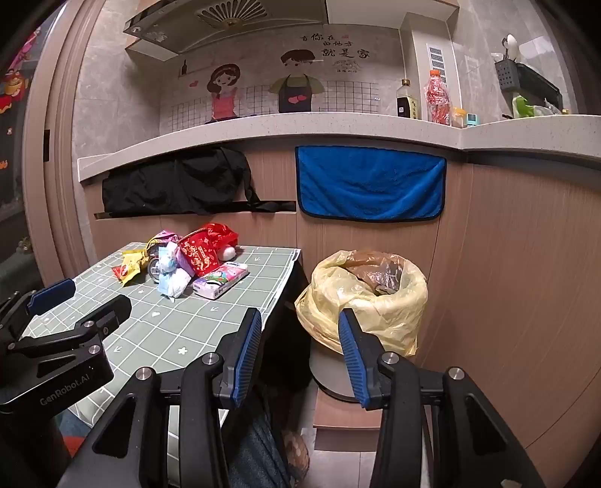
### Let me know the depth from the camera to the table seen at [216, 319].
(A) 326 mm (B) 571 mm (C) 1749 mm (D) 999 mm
(A) 326 mm

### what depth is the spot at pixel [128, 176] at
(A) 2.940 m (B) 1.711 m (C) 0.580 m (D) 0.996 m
(C) 0.580 m

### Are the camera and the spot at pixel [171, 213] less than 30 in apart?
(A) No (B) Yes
(B) Yes

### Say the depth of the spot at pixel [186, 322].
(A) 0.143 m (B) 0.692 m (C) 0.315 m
(C) 0.315 m

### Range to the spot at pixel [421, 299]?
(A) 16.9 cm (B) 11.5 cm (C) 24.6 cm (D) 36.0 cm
(D) 36.0 cm

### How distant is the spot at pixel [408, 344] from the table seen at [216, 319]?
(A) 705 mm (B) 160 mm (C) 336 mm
(C) 336 mm

